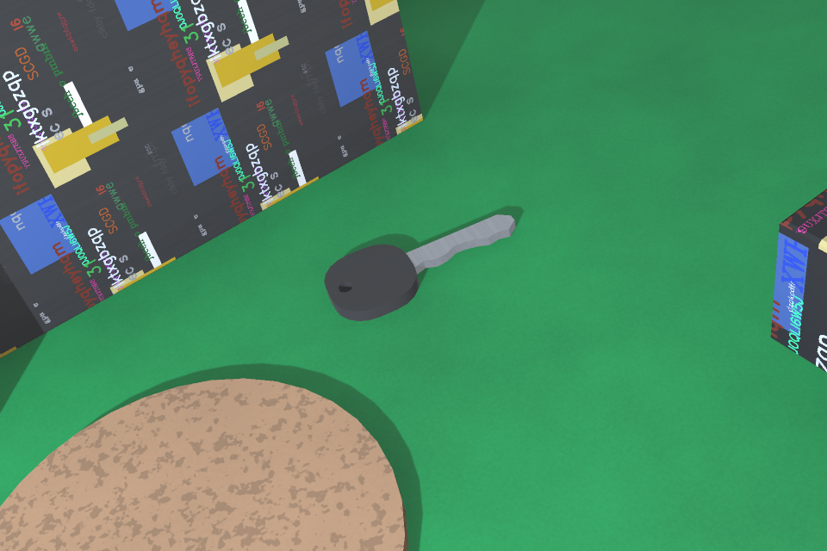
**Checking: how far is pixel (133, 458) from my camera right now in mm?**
~238 mm.

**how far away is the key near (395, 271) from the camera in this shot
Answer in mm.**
~269 mm.

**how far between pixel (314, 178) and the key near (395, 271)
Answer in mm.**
~57 mm.

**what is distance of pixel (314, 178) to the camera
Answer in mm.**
~311 mm.

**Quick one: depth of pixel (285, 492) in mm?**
~223 mm.

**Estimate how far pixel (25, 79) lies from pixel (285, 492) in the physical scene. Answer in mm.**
~119 mm.

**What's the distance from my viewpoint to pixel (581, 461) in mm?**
~219 mm.

